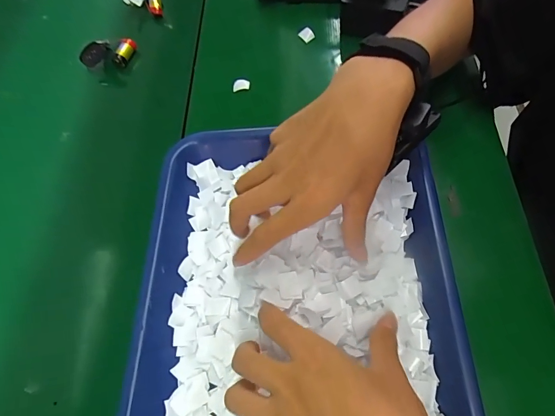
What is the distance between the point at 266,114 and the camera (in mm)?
626

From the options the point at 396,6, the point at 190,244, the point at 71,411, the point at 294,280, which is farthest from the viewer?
the point at 71,411

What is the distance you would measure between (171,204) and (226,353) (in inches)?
5.59

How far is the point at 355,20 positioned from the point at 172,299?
375 millimetres

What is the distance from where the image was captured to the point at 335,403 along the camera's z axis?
0.17 metres

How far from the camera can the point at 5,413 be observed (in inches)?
26.56

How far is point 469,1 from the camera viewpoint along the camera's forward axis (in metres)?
0.30

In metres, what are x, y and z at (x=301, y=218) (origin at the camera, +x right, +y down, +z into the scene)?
(0.017, 0.008, 0.239)

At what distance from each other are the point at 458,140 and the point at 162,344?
0.33 m

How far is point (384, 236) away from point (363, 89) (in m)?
0.14

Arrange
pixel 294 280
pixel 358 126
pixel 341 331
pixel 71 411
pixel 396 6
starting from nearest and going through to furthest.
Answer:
pixel 358 126
pixel 341 331
pixel 294 280
pixel 396 6
pixel 71 411

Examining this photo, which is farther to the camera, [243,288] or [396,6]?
[396,6]

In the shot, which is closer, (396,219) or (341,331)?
(341,331)

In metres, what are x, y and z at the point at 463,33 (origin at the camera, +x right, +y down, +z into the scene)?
(0.174, -0.163, 0.311)

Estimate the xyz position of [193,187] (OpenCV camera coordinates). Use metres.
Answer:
(-0.083, -0.020, 0.361)

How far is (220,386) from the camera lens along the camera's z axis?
28.2cm

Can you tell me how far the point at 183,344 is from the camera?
0.30 m

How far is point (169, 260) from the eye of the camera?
1.027 feet

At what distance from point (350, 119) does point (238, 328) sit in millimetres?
190

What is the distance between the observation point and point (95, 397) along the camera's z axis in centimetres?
73.2

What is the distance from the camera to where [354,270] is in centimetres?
27.8

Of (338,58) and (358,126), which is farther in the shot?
(338,58)

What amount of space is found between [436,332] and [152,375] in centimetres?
22.2
